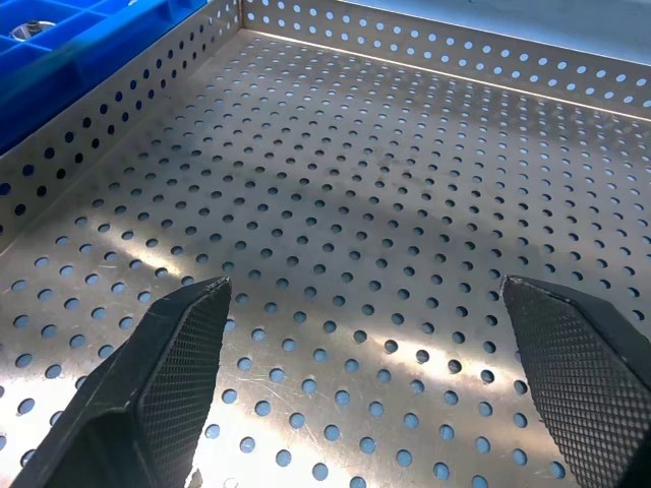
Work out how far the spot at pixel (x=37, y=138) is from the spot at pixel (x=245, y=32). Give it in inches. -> 10.2 in
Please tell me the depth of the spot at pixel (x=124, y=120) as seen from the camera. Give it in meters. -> 0.290 m
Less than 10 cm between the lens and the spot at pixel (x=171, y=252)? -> no
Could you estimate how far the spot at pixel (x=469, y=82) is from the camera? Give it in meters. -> 0.380 m
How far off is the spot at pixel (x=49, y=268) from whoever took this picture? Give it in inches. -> 8.6 in
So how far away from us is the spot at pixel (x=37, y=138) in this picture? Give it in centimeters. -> 22.7 cm
